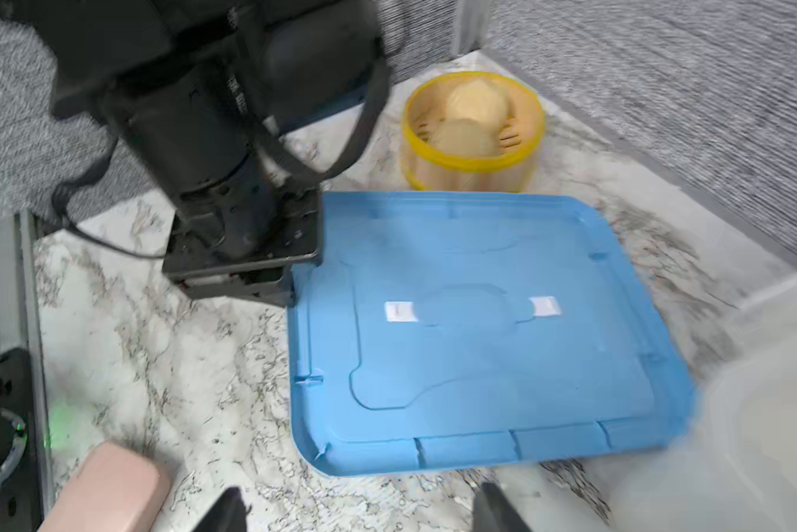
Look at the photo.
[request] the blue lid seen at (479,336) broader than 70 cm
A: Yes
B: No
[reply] B
